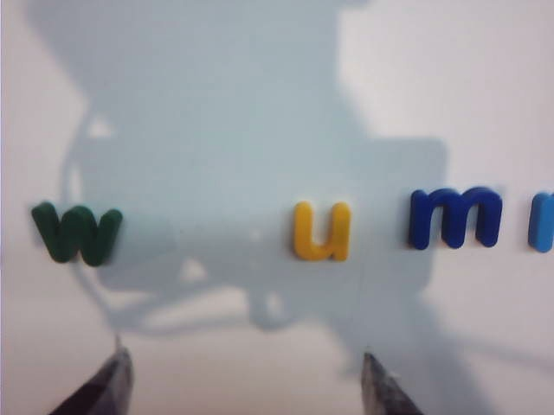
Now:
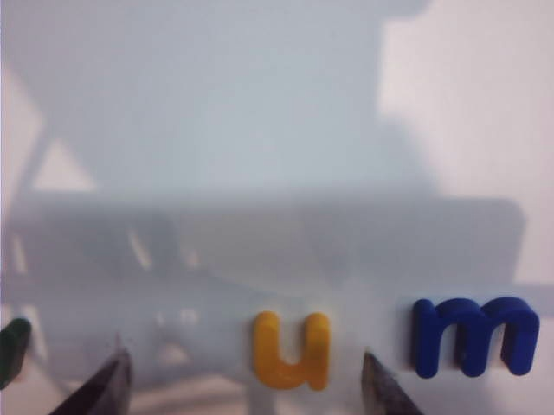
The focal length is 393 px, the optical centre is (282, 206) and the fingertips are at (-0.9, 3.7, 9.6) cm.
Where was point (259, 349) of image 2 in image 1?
[298, 230]
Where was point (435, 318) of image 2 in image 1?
[428, 203]
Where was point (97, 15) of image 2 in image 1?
out of view
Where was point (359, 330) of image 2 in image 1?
[369, 216]
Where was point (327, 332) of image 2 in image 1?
[348, 214]
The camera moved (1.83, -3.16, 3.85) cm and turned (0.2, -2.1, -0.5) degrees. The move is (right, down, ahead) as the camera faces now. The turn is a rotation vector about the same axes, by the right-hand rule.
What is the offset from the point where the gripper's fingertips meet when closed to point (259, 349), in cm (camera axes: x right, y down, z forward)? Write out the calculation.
In image 1: (298, 230)
Lens distortion: small
Corrected for the turn = (298, 230) rotated by (-0.2, 2.1, 0.5) degrees = (312, 232)
Disparity in y = 232 - 349 = -117 px
Pixels from centre = 232 - 206 = 26 px
Depth = (focal length * move down - pixels from centre * move ahead) / disparity = (393 * (-3.16) - 26 * 3.85) / (-117) = (-1241.88 - 100.1) / (-117) = -1341.98 / (-117) = 11.5 cm
Right of the camera = (x - centre x) * depth / focal length = (259 - 282) * 11.5 / 393 = -0.7 cm
Down from the camera = (y - centre y) * depth / focal length = (349 - 206) * 11.5 / 393 = 4.2 cm
From the fingertips = (right, down, depth) - fingertips = (-0.7, 4.2, 11.5) - (-0.9, 3.7, 9.6) = (0.2, 0.5, 1.9) cm
If I closed now, would that point be between the fingertips? maybe
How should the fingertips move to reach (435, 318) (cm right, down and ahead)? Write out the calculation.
In image 1: (428, 203)
Lens distortion: small
Corrected for the turn = (428, 203) rotated by (-0.2, 2.1, 0.5) degrees = (445, 206)
Disparity in y = 206 - 318 = -112 px
Pixels from centre = 206 - 206 = 0 px
Depth = (focal length * move down - pixels from centre * move ahead) / disparity = (393 * (-3.16) - 0 * 3.85) / (-112) = (-1241.88 - 0) / (-112) = -1241.88 / (-112) = 11.1 cm
Right of the camera = (x - centre x) * depth / focal length = (435 - 282) * 11.1 / 393 = 4.3 cm
Down from the camera = (y - centre y) * depth / focal length = (318 - 206) * 11.1 / 393 = 3.2 cm
From the fingertips = (right, down, depth) - fingertips = (4.3, 3.2, 11.1) - (-0.9, 3.7, 9.6) = (5.2, -0.5, 1.5) cm
If I closed now, would that point be between the fingertips? no
